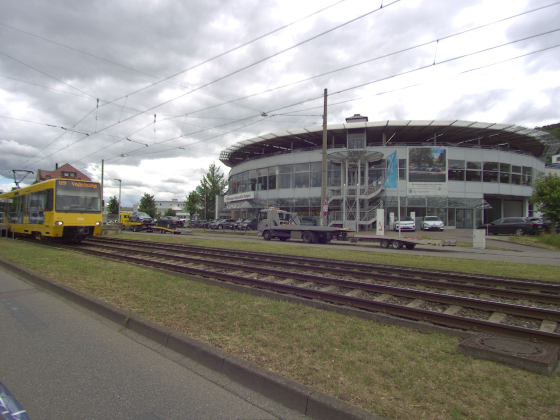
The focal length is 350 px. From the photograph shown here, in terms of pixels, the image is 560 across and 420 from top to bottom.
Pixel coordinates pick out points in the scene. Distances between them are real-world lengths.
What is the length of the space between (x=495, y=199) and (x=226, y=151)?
38.5 m

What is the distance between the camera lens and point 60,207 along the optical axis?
1936 cm

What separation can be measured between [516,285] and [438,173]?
3552cm

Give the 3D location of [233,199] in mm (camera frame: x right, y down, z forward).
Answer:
(-7598, -1691, 56646)

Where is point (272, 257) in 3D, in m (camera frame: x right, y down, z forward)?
(-0.35, 1.94, 14.84)

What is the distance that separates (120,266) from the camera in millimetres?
10298

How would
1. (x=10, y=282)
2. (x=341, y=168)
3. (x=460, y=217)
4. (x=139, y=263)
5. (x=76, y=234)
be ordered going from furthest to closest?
1. (x=460, y=217)
2. (x=341, y=168)
3. (x=76, y=234)
4. (x=139, y=263)
5. (x=10, y=282)

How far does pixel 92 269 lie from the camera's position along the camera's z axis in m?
9.82

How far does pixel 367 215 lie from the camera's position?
1469 inches

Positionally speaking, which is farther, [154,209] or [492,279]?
[154,209]

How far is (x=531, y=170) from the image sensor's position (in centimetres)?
4601

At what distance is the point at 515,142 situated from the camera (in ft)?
161

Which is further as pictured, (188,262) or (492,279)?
(188,262)

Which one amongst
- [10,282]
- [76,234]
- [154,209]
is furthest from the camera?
[154,209]

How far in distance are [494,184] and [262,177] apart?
30.3 m

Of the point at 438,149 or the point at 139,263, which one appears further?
the point at 438,149

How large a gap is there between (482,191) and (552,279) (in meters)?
37.5

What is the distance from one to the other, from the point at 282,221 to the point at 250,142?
74.3ft

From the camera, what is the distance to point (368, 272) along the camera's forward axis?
11029 mm

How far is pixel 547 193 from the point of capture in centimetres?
2561

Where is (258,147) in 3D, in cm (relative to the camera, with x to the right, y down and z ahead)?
(-338, -928, 5323)

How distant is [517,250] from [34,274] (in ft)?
86.9

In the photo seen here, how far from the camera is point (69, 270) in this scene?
9.77 metres
